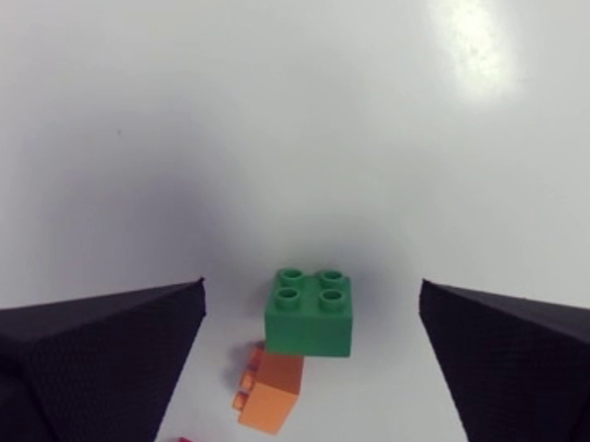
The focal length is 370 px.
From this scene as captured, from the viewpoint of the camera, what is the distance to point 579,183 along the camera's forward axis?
0.436 feet

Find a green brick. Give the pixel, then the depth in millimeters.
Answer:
(306, 314), 130 millimeters

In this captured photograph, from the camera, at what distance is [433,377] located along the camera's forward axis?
0.567ft

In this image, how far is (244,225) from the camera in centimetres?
15.5

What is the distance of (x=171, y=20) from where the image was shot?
0.427 feet

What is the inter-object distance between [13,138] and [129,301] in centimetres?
15.4

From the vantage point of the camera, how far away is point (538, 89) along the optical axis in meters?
0.123

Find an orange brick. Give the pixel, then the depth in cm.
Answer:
(271,391), 14.6 cm

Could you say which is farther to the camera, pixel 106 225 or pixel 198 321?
pixel 106 225

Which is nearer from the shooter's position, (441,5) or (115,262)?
(441,5)

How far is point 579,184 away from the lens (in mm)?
133

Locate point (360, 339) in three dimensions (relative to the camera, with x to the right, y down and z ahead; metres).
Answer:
(0.030, 0.056, 0.168)

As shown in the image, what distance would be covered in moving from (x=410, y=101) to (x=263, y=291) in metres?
0.101

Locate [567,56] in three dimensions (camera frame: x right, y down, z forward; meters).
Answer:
(0.115, -0.068, 0.116)

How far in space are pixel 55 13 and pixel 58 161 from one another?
0.240 ft

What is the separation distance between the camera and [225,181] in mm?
150

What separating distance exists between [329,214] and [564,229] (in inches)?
4.36

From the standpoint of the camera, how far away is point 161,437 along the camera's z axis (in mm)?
214

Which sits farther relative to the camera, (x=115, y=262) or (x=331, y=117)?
(x=115, y=262)
